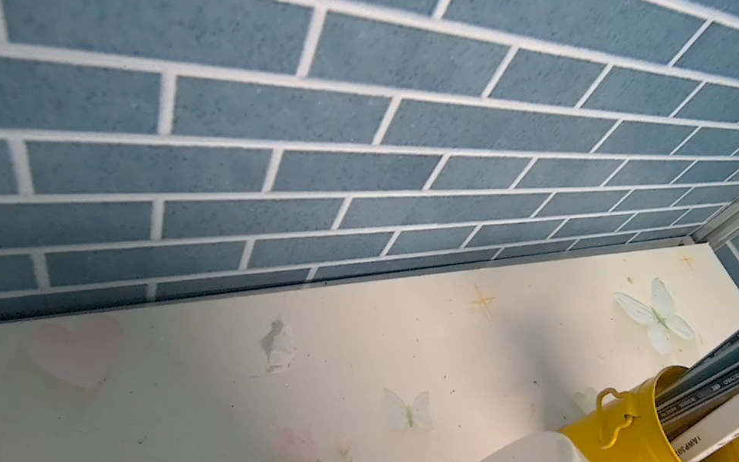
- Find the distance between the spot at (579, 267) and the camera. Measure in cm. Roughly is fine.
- Roughly 58 cm from the viewpoint.
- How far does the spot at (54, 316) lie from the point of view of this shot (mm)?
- The camera is 355 mm from the spot at (54, 316).
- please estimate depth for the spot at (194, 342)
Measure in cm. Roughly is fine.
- That's 36 cm.
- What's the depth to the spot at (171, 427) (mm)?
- Maybe 316 mm.
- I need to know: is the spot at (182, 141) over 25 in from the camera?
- no
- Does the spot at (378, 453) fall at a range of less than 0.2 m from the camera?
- no
